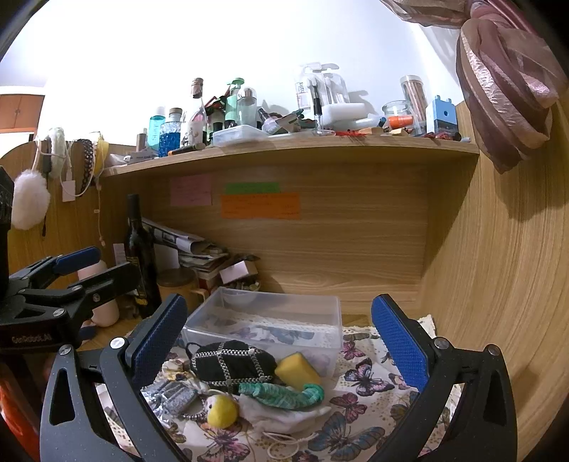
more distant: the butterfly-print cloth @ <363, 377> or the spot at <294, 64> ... spot at <294, 64>
